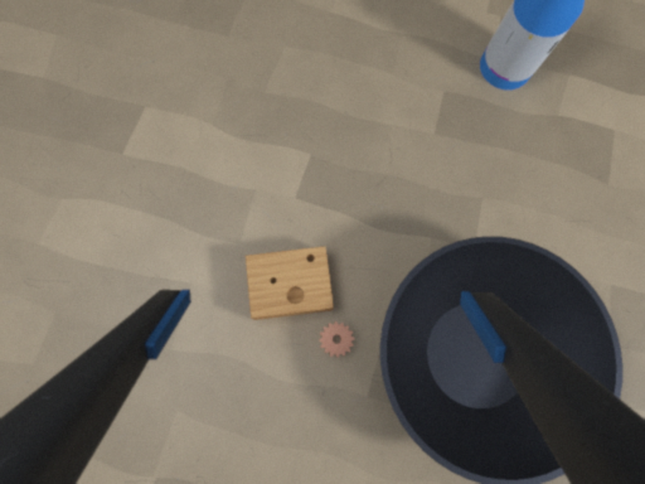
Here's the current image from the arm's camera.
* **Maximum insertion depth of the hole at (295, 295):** 0.8 centimetres
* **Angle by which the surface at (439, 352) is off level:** 0 degrees
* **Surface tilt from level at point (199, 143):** 0 degrees
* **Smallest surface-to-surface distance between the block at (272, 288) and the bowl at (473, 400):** 4.5 centimetres
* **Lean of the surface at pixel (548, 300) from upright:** 40 degrees
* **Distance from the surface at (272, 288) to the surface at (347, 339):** 7.1 centimetres
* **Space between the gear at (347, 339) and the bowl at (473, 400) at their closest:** 3.7 centimetres
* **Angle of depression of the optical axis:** 77 degrees
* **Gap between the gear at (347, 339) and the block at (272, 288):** 0.9 centimetres
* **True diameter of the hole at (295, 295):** 1.4 centimetres
